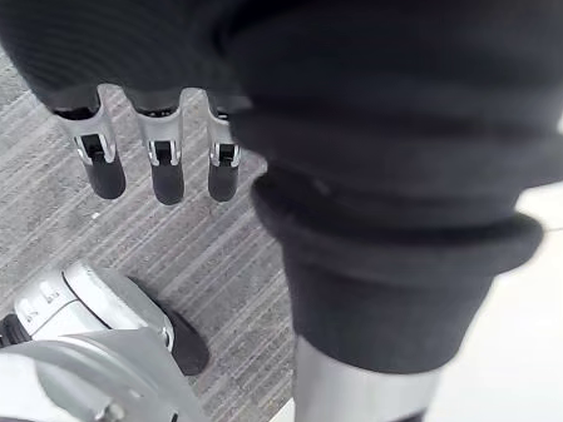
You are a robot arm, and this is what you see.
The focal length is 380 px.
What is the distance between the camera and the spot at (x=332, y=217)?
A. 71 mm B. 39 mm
A
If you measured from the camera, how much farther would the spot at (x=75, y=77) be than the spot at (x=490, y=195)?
21 mm
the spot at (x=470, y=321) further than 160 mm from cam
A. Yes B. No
B
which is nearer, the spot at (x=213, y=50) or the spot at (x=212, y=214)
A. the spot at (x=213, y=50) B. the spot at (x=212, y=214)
A
